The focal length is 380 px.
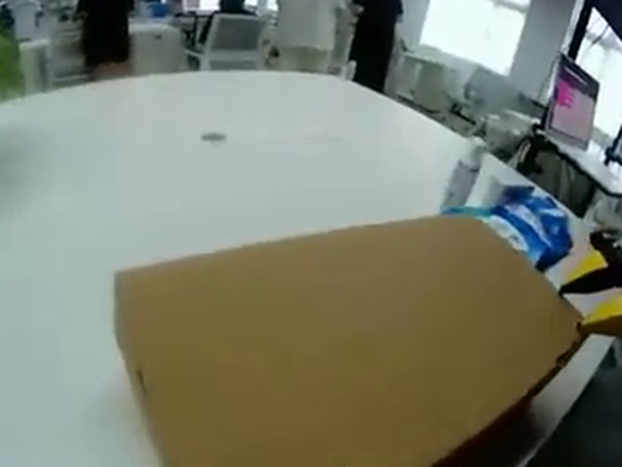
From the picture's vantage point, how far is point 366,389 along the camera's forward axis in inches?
5.72

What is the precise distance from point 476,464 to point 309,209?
330 millimetres

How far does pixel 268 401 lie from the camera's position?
0.13 m

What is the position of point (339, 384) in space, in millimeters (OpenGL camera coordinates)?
(12, -61, -145)

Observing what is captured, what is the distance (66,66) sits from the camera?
2391 millimetres

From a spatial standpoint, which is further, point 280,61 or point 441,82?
point 441,82

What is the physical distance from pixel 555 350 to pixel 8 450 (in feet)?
1.18

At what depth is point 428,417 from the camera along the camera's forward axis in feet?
0.46

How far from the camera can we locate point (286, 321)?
0.17 metres

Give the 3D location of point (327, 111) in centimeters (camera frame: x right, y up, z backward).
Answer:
(4.0, 29.2, -86.2)

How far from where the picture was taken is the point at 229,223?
39.9cm

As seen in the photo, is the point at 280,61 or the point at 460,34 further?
the point at 460,34

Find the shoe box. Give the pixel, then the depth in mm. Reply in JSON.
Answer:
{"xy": [343, 355], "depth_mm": 157}

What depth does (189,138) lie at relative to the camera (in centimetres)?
58.7

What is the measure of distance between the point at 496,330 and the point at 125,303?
199mm

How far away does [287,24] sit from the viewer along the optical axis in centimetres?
252.7

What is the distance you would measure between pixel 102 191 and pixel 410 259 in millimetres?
375

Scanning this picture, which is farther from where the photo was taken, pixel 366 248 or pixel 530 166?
pixel 530 166
